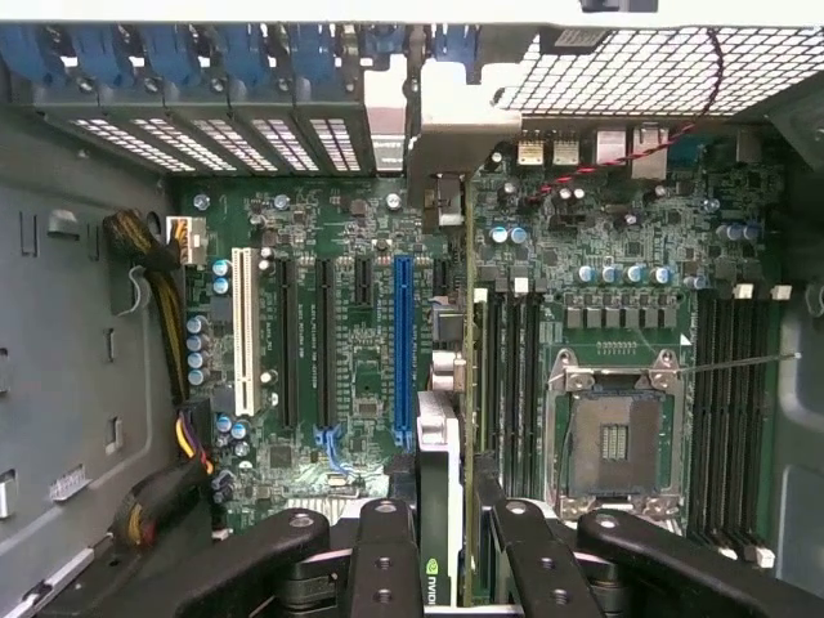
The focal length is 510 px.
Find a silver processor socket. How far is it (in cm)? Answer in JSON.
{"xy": [616, 431], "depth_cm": 27.7}
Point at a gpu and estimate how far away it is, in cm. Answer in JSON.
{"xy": [439, 515], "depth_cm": 13.0}
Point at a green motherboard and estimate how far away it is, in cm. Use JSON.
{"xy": [348, 219], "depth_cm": 26.8}
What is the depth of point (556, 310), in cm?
27.3
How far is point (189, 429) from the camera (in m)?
0.242
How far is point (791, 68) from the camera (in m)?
0.172
